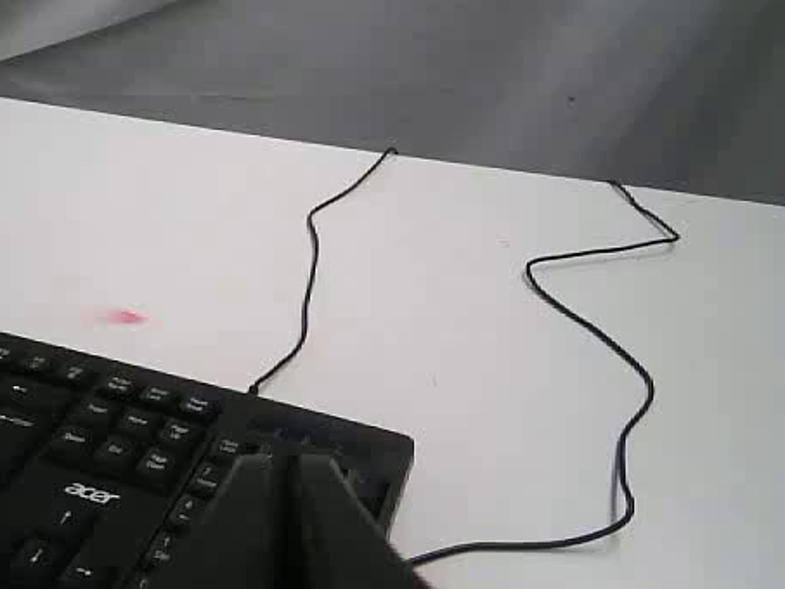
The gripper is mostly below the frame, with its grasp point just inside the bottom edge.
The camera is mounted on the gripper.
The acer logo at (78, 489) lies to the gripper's left.
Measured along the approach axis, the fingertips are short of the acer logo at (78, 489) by 19.0 cm.
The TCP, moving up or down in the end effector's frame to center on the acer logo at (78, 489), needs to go 10.4 cm down.
